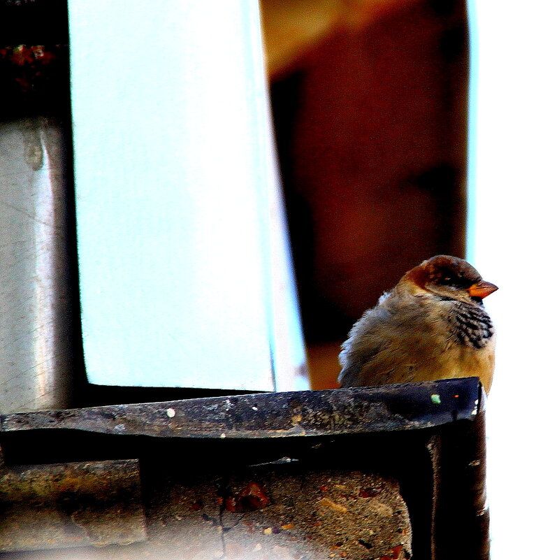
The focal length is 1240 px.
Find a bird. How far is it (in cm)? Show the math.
Position in the image: (423, 330)
Edges: (338, 377), (496, 289)
Apparent size = √((496 − 338)² + (377 − 289)²) = 181 px
True size ≈ 6.8 cm
Distance from the camera = focal length × true size ÷ apparent size = 1240 × 6.8 ÷ 181 = 46.6 cm
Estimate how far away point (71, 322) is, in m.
0.379
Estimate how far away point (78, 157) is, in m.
0.384
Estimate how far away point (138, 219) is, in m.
0.379
